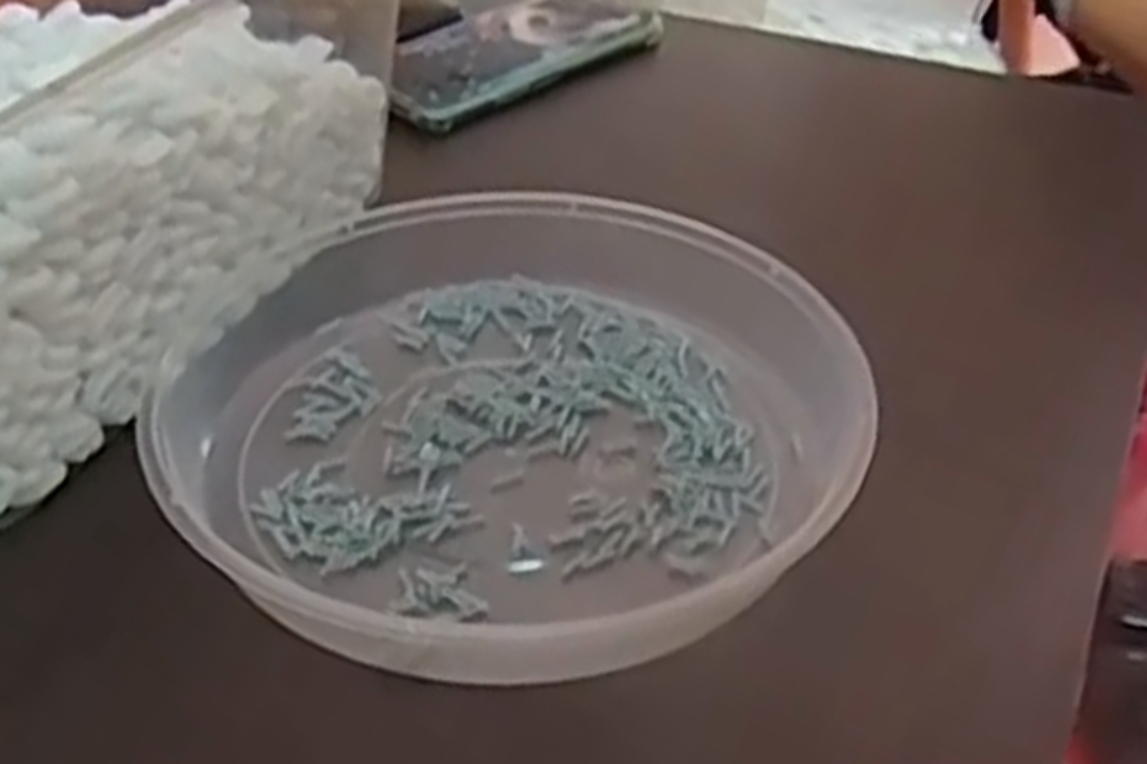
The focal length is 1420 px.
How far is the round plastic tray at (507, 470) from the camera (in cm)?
48.5
